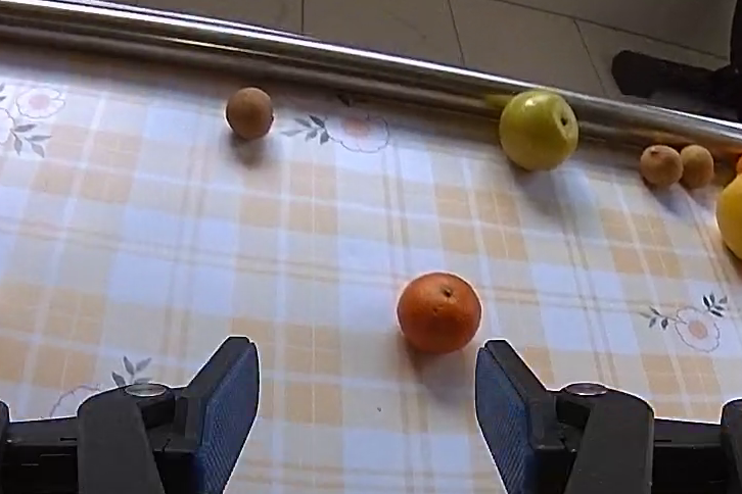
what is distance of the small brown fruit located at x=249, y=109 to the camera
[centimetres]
40.0 centimetres
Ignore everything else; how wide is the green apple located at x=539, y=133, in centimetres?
4.7 centimetres
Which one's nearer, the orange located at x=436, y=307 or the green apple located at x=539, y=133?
the orange
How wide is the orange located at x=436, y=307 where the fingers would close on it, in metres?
0.037 metres
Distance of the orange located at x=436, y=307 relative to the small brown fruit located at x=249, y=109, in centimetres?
14.8 centimetres
